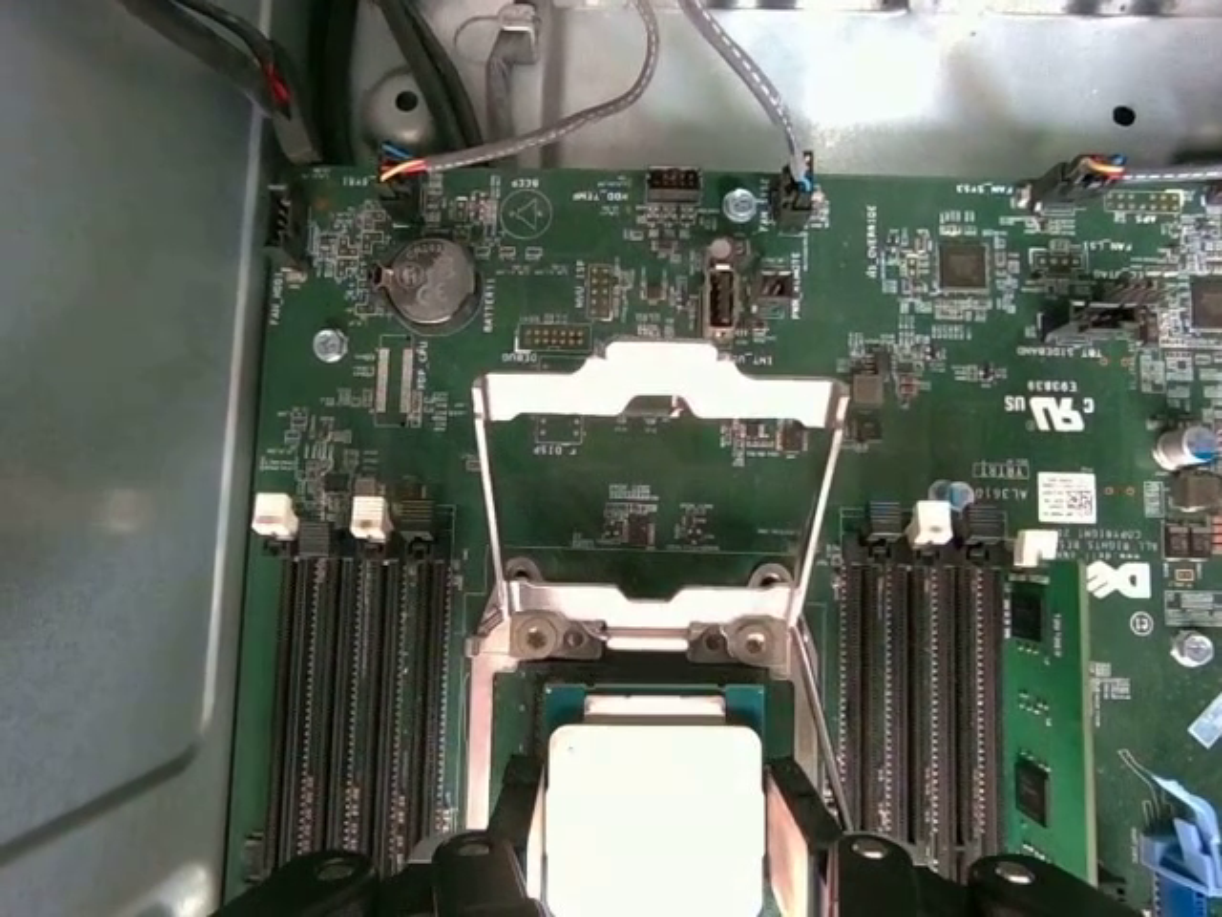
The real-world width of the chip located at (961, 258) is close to 1.1 centimetres.
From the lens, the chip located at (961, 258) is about 17.5 centimetres away.
